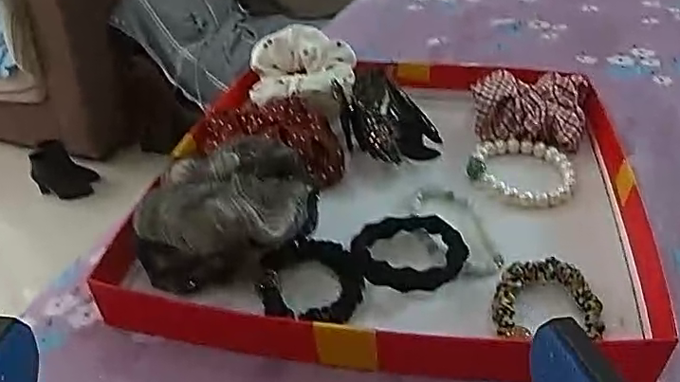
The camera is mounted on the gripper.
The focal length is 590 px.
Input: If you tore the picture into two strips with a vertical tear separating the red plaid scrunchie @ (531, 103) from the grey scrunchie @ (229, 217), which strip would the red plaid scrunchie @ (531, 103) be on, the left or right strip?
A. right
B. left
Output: A
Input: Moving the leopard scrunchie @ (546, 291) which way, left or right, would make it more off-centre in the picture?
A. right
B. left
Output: A
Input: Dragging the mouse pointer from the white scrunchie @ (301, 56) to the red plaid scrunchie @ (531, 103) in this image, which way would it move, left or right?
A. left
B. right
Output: B
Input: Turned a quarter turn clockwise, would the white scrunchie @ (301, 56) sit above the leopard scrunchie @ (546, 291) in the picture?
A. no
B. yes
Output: B
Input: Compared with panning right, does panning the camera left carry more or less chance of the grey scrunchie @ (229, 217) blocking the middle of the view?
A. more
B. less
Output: A
